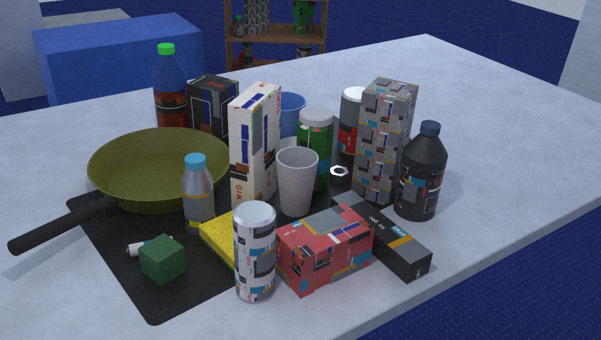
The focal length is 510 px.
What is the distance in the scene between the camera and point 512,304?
1.752 meters

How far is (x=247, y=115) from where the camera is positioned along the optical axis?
725 millimetres

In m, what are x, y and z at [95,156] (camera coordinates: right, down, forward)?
(-0.355, -0.024, 0.878)

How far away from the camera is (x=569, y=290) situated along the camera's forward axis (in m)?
1.823

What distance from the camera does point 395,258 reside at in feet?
2.343

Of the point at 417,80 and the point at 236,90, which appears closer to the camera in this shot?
the point at 236,90

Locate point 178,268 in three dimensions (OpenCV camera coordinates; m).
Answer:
(-0.169, 0.136, 0.701)

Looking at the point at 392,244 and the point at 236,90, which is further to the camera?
the point at 236,90

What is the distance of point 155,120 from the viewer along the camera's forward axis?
108.8 cm

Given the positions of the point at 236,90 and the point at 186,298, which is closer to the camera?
the point at 186,298

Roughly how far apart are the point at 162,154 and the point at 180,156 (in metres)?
0.036

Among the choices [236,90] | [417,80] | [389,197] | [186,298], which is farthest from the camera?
[417,80]

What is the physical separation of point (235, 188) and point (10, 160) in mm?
454

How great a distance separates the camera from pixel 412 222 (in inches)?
32.65

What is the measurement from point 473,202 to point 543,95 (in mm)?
570

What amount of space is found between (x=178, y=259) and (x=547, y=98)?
1.018 meters

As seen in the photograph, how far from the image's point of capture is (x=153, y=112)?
44.15 inches

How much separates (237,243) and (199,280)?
11.7 cm

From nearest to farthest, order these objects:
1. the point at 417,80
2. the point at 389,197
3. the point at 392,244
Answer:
the point at 392,244
the point at 389,197
the point at 417,80

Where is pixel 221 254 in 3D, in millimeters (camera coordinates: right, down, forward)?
(-113, 121, 726)

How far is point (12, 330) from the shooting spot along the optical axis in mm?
620

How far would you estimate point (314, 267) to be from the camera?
2.179 ft

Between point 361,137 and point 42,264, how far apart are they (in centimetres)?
51.0
